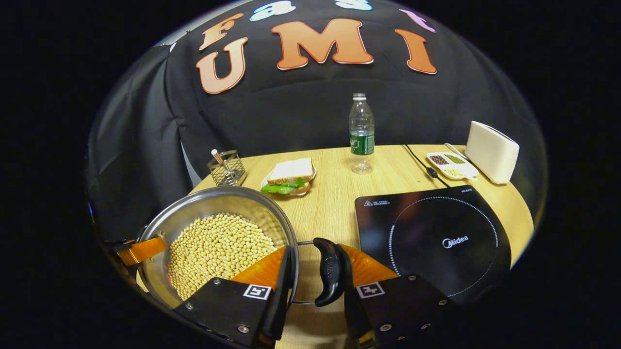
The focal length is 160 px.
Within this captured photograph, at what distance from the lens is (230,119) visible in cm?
59.2

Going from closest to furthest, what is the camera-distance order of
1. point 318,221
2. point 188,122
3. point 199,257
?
point 199,257 < point 318,221 < point 188,122

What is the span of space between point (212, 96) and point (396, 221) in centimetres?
83.1

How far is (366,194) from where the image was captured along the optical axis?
320 millimetres

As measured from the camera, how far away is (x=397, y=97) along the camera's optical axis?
1.486ft

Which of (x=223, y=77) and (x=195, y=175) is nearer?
(x=223, y=77)

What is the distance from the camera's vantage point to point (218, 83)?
0.47 meters

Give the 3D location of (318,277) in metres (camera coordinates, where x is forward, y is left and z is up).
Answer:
(0.173, -0.009, -0.157)

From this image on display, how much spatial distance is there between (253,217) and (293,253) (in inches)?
4.55

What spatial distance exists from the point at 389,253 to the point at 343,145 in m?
0.53

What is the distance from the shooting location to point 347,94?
48.0 cm

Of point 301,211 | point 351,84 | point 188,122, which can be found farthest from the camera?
point 188,122

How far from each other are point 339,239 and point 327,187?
16.0 cm

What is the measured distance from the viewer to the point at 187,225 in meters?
0.19

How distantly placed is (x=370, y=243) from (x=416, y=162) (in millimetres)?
364

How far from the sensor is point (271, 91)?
1.635 ft

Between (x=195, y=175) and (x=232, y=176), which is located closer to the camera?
(x=232, y=176)

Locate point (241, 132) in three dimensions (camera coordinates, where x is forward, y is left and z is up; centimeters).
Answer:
(62.8, 31.6, 23.7)

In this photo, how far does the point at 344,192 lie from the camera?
34.1 centimetres

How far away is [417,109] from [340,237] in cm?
62.4

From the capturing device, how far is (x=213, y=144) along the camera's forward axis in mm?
696

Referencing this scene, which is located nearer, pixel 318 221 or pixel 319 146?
pixel 318 221

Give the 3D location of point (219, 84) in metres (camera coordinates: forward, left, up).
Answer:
(0.474, 0.409, 0.472)
